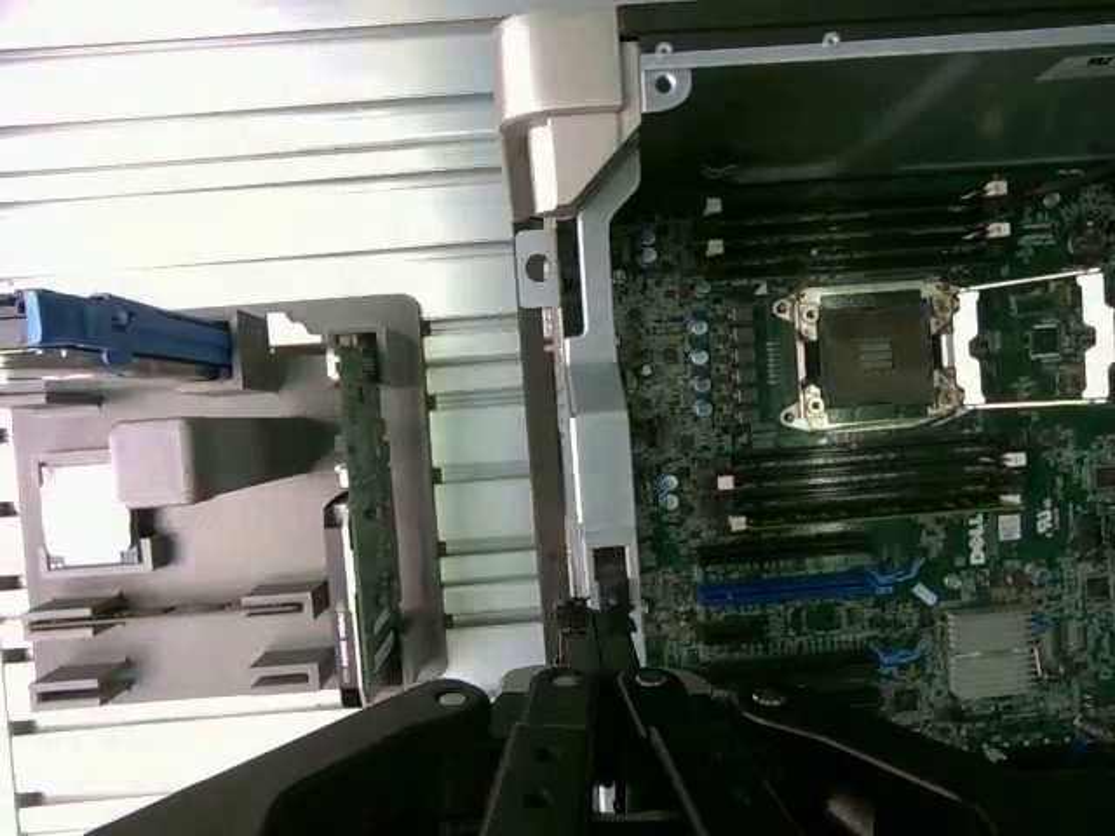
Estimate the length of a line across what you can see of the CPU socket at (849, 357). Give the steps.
Real span ≈ 7.9 cm
Endpoints: (796, 361), (949, 351)
Span in the image = √((949 − 796)² + (361 − 351)²) = 153 px
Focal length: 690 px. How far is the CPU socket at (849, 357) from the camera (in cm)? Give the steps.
Distance = focal length × real span ÷ span in the image = 690 × 7.9 ÷ 153 = 35.6 cm
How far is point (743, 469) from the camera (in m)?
0.350
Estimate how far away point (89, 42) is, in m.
0.364
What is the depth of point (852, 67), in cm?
21.2
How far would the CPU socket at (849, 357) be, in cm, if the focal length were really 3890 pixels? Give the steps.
Distance = focal length × real span ÷ span in the image = 3890 × 7.9 ÷ 153 = 200.9 cm
